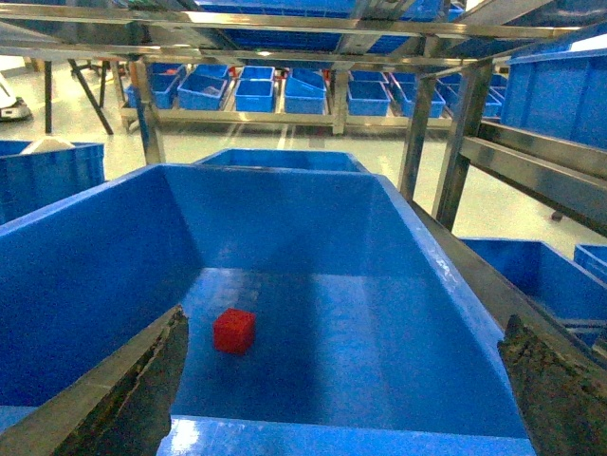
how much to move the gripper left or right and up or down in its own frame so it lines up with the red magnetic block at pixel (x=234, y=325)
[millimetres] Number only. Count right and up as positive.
(-99, -224)
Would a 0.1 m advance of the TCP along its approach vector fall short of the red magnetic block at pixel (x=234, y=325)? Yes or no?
yes
